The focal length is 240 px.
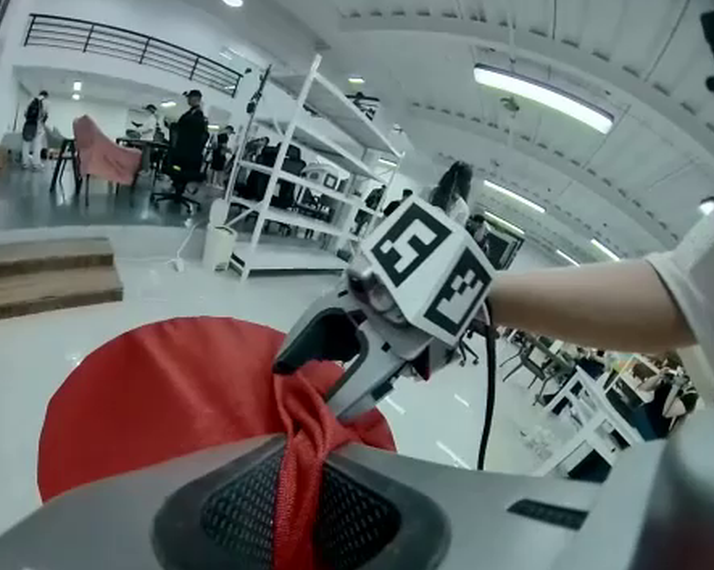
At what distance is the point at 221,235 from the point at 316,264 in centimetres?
122.1

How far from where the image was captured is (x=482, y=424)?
5.837 ft

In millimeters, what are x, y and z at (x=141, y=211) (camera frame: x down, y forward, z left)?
(-807, 1731, 2003)

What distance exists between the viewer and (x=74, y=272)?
2.829 feet

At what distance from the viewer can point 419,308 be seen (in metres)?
0.16

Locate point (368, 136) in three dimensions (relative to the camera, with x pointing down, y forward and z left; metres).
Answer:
(-1.736, 2.740, -0.200)

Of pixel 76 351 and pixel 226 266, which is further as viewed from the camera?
pixel 226 266

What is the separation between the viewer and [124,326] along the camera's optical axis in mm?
910

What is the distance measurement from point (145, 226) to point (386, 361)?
2241 mm

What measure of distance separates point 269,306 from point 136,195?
92.38 inches

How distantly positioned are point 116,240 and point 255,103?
1665 millimetres

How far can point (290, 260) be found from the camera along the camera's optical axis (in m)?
2.57

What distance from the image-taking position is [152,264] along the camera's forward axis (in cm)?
153.3

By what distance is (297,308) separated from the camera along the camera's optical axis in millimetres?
2030

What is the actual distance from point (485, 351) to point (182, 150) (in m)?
4.81

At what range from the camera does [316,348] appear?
0.25 metres

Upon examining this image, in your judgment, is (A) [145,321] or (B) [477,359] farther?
(B) [477,359]

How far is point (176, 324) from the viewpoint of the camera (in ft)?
1.12

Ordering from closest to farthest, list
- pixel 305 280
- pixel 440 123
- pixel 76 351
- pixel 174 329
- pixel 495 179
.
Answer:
pixel 174 329 → pixel 76 351 → pixel 305 280 → pixel 440 123 → pixel 495 179

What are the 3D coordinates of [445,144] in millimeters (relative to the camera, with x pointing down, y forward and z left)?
(-2602, 4404, -1727)

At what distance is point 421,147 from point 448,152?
535 mm

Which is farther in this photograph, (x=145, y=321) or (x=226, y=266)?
(x=226, y=266)

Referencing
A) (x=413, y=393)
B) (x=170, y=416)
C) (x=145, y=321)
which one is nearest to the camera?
(x=170, y=416)
